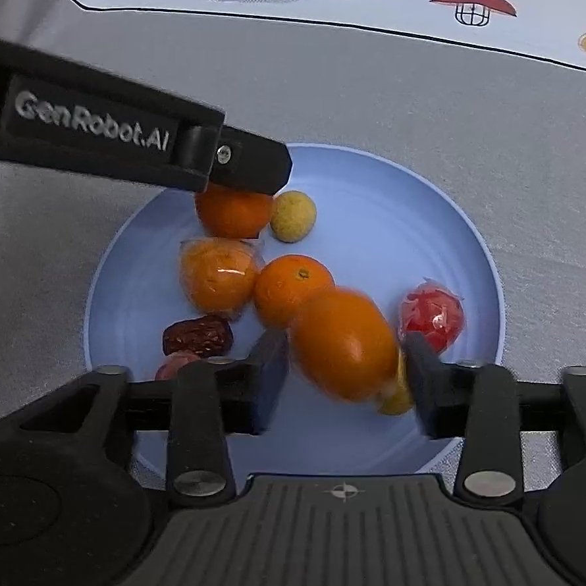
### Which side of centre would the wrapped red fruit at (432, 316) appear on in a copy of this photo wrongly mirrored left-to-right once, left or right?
Left

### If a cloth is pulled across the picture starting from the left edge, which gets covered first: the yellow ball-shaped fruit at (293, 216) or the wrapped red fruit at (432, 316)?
The yellow ball-shaped fruit

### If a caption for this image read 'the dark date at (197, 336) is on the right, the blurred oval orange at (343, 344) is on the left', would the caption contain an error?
Yes

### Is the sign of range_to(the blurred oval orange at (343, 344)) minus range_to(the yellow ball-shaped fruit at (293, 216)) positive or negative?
Negative

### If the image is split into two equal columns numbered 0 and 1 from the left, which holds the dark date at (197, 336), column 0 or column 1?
Column 0

